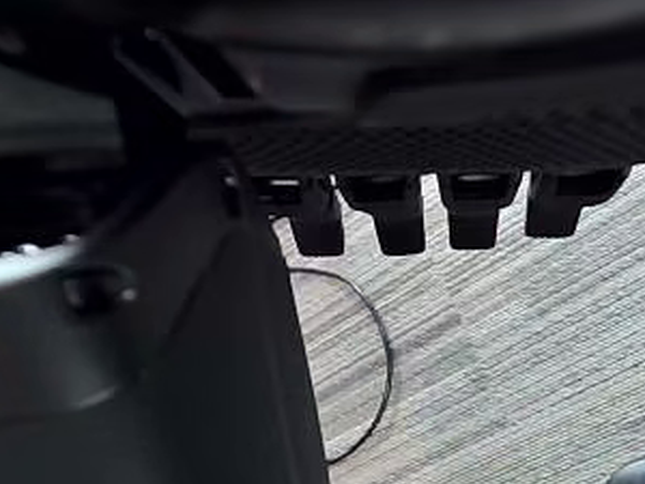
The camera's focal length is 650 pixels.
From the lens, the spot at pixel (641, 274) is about 54.2cm away.
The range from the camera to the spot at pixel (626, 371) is 52.6cm.
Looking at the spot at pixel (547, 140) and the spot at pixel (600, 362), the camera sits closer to the spot at pixel (547, 140).
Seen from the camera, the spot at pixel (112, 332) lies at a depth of 4.8cm.
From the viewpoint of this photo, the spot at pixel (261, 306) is 6.2cm away.
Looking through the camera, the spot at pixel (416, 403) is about 63.0cm away.
